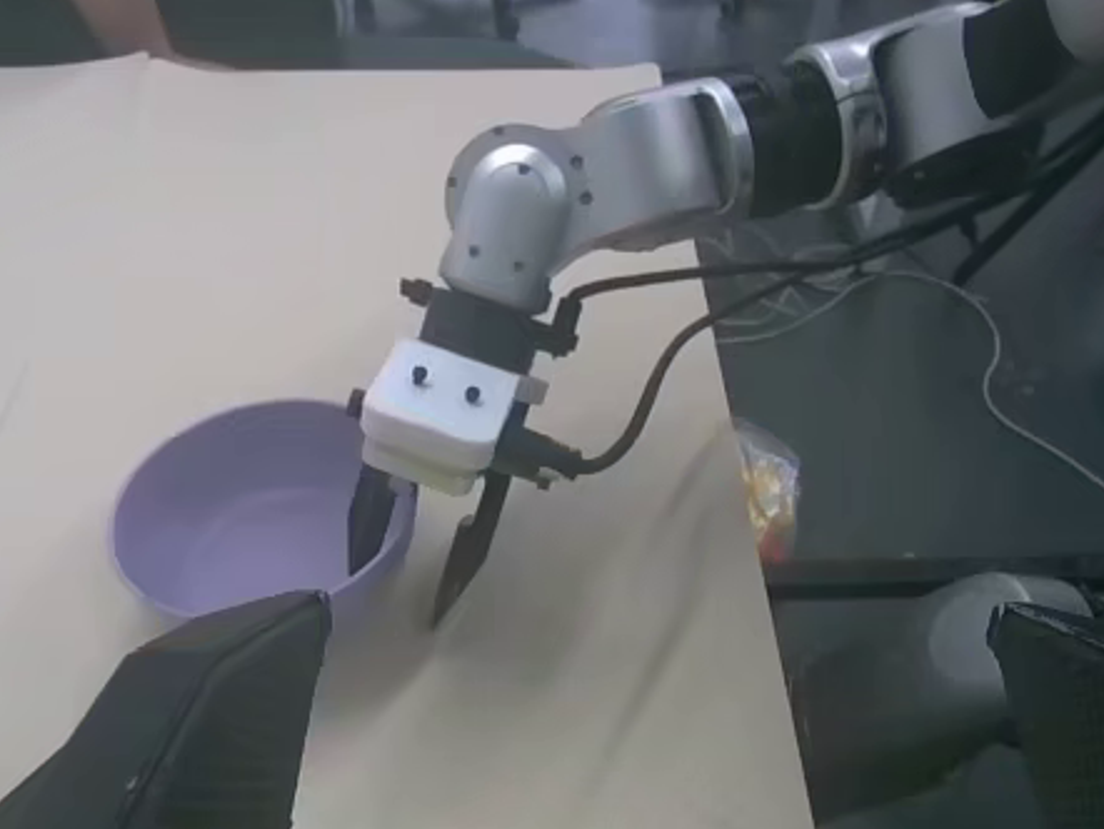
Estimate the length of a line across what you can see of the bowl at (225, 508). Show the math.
Actual size ~ 12.4 cm
Opposite edges: (119, 505), (414, 514)
Apparent size = sqrt((414 - 119)**2 + (514 - 505)**2) = 295 px
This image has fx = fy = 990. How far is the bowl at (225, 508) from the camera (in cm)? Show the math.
Depth = focal length * actual size / apparent size = 990 * 12.4 / 295 = 41.6 cm
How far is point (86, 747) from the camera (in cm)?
6.8
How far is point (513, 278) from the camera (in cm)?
36.2
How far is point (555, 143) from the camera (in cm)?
35.7
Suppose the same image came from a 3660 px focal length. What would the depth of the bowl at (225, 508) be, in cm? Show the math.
Depth = focal length * actual size / apparent size = 3660 * 12.4 / 295 = 153.8 cm
